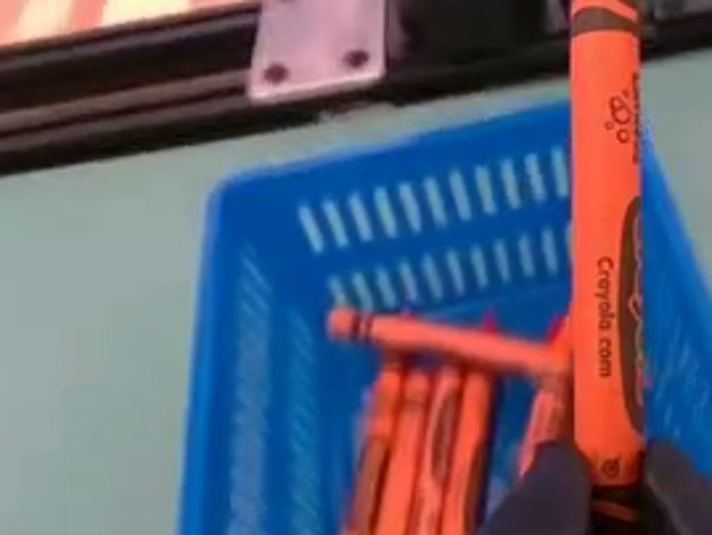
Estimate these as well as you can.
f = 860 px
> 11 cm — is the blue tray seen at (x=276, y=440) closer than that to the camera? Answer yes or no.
No
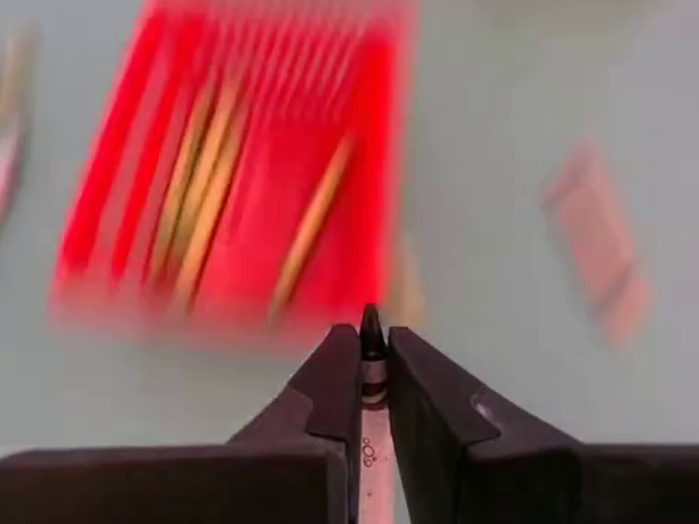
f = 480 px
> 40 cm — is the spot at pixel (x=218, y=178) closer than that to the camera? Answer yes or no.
Yes
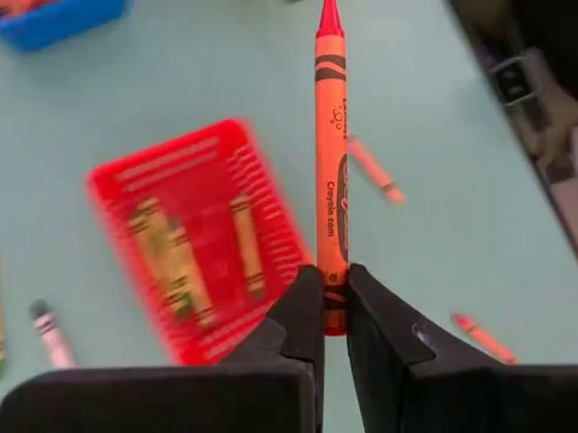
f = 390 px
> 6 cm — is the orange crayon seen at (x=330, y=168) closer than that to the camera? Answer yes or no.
No
